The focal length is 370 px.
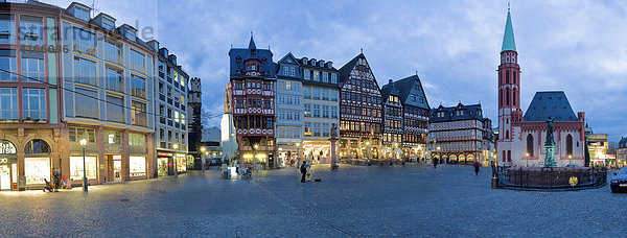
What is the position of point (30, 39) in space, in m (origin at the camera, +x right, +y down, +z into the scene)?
(-18.77, -5.31, 24.72)

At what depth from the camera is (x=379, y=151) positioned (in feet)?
220

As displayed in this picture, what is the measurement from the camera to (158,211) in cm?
1291

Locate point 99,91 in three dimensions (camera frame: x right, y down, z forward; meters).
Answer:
(-16.21, -2.10, 28.23)

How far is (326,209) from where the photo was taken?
505 inches

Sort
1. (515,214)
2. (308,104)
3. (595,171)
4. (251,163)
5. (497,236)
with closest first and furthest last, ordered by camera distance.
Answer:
(497,236) → (515,214) → (595,171) → (251,163) → (308,104)

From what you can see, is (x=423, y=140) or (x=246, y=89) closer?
(x=246, y=89)

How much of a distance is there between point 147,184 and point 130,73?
10370 mm

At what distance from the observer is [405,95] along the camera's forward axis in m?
74.7

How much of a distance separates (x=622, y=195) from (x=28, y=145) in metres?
33.6

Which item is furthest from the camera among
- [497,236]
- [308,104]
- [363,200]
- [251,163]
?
[308,104]

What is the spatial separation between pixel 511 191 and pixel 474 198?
4.19 meters

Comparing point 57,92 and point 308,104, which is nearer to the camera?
point 57,92

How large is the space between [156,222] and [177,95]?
115 ft

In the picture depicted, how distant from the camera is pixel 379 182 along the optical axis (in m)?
23.7

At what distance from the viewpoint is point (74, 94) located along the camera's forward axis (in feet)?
86.2

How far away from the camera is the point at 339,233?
9164 mm

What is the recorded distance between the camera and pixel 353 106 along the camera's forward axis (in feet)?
210

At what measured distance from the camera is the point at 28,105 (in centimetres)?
2442

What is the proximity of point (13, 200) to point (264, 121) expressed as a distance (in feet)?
115

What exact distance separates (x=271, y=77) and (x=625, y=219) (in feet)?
148

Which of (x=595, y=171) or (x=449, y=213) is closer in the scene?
(x=449, y=213)

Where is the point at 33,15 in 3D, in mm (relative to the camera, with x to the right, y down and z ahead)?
(-18572, -6908, 24734)
